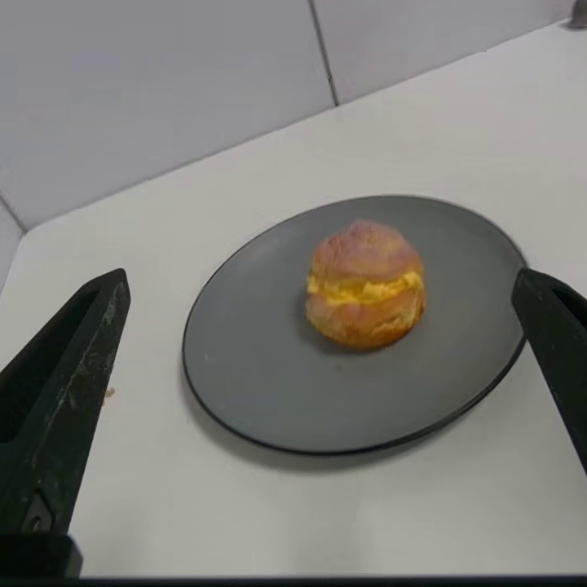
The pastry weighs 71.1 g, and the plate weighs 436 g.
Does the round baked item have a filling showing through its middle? Yes, a yellow filling is showing through its middle.
How far is the pastry at 365,284 located from the plate at 262,384? Roughly is fine. 91 mm
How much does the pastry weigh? 71.1 g
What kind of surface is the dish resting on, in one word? Countertop
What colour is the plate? The plate is grey with a dark rim.
Is the pastry at 365,284 more than 50 mm wide, edge to edge? Write 1 for yes and 0 for no. 1
